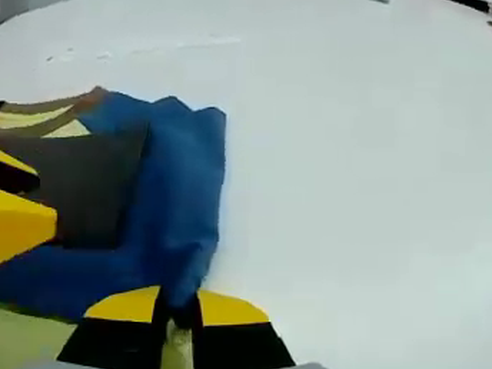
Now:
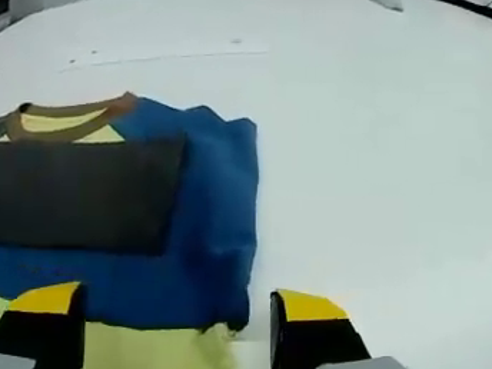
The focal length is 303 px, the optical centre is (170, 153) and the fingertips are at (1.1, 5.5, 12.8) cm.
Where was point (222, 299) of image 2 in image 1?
[175, 296]
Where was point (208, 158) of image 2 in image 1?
[170, 148]
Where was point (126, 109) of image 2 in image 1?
[94, 103]
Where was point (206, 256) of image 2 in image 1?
[162, 250]
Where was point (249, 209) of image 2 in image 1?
[211, 200]
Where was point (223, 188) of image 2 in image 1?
[183, 178]
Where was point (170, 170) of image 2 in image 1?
[131, 162]
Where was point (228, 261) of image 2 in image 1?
[183, 255]
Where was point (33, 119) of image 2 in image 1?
[6, 116]
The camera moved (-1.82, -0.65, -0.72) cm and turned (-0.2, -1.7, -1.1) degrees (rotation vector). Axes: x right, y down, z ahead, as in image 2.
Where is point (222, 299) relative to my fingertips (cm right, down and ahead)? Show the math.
Match in image 1: (175, 296)
Lens distortion: too large to triangulate
Depth ≈ 12.4 cm
Right of the camera ≈ 2.3 cm
Down from the camera ≈ 6.6 cm
Offset = (right, down, depth) - fingertips = (2.3, 6.6, 12.4) - (1.1, 5.5, 12.8) = (1.2, 1.1, -0.4) cm
If I closed now, would that point be between the fingertips? maybe
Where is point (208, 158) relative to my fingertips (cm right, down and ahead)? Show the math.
Match in image 1: (170, 148)
Lens distortion: small
With the camera's turn undone = (170, 148) rotated by (0.2, 1.7, 1.1) degrees = (179, 147)
Disparity in x = 179 - 208 = -29 px
Pixels from centre = 179 - 170 = 9 px
Depth = (focal length * move right - pixels from centre * move ahead) / disparity = (303 * (-1.82) - 9 * (-0.72)) / (-29) = (-551.46 - (-6.48)) / (-29) = -544.98 / (-29) = 18.8 cm
Right of the camera = (x - centre x) * depth / focal length = (208 - 170) * 18.8 / 303 = 2.4 cm
Down from the camera = (y - centre y) * depth / focal length = (158 - 153) * 18.8 / 303 = 0.3 cm
Offset = (right, down, depth) - fingertips = (2.4, 0.3, 18.8) - (1.1, 5.5, 12.8) = (1.3, -5.2, 6.0) cm
If I closed now, would that point be between the fingertips? no
